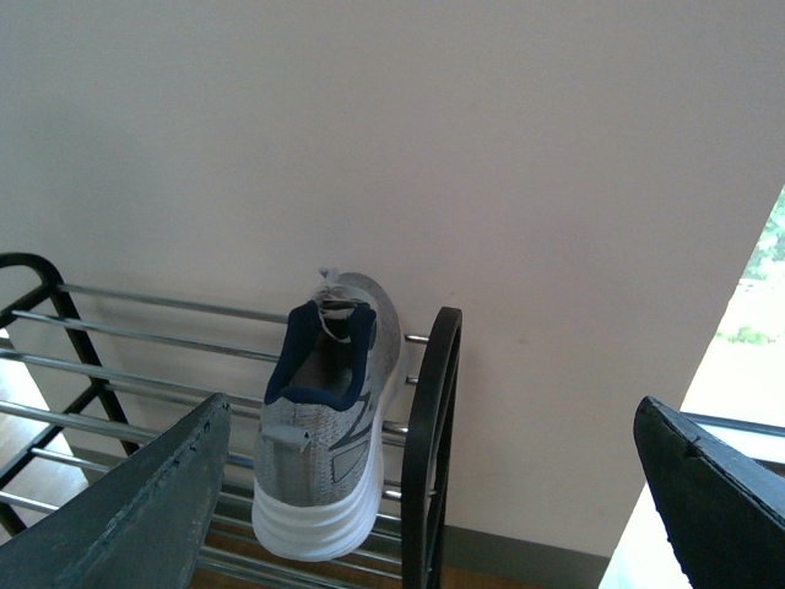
Q: teleop check: sideways distance from claw to the shoe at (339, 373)? Round it.
A: The left/right displacement of the shoe relative to the tool tip is 2 inches left.
Q: Tell me how much farther the gripper must advance to line up with the shoe. Round it.
A: The approach depth from the fingertips to the shoe is about 8 inches.
